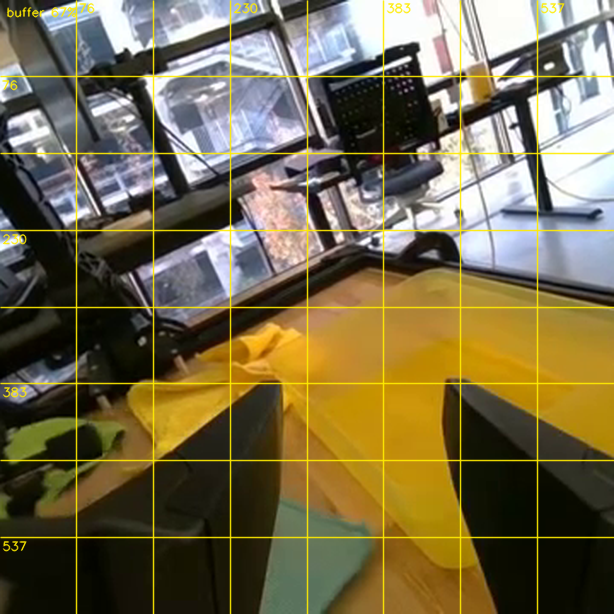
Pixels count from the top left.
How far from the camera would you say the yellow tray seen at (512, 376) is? About 0.433 m.
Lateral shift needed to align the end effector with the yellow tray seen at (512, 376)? Right 0.143 m.
